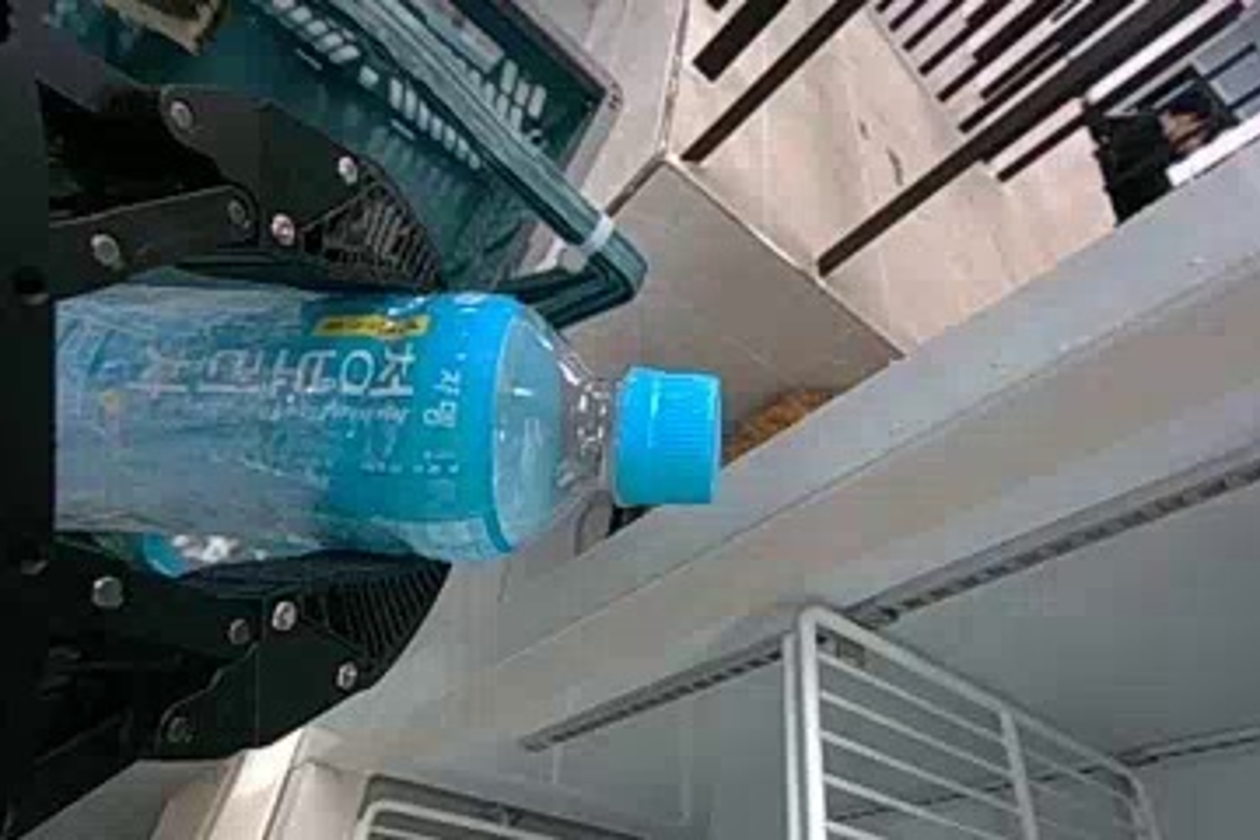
(1) If something is placed just right of the cap at pixel (666, 435) in the picture, is it on the side of the cap at pixel (666, 435) that faces the blue-capped bottle at pixel (288, 411)?
Solution: no
(2) Sweeping the cap at pixel (666, 435) away from the blue-capped bottle at pixel (288, 411) means moving it which way in the image, right or left?
Solution: right
